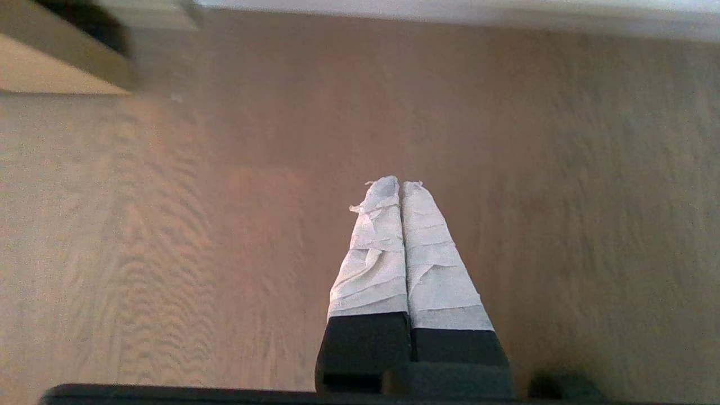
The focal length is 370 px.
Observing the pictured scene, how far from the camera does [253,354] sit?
1.844ft

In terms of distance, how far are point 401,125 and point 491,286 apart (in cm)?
29.2

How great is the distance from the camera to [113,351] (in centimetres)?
54.4

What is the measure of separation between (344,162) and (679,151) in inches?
22.04

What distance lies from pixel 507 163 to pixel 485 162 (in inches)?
1.42

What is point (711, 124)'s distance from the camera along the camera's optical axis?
0.60 metres

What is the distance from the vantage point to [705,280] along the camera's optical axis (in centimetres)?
62.5

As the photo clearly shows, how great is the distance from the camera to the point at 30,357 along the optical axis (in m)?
0.54

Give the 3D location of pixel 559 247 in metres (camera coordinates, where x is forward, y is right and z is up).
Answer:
(0.590, 0.323, -0.061)

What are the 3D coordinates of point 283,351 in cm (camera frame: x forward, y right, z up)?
(56.7, -12.1, -22.1)

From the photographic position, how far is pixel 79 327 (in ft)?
1.76

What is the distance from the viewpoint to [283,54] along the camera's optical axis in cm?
52.8

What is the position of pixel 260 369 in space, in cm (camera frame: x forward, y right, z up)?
(56.5, -15.6, -24.8)

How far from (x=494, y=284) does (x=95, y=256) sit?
60.8 centimetres

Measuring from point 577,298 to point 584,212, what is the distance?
142 millimetres

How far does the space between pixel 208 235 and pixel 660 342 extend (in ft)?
2.54

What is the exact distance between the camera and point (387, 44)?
1.772ft

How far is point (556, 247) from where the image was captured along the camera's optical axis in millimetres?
589
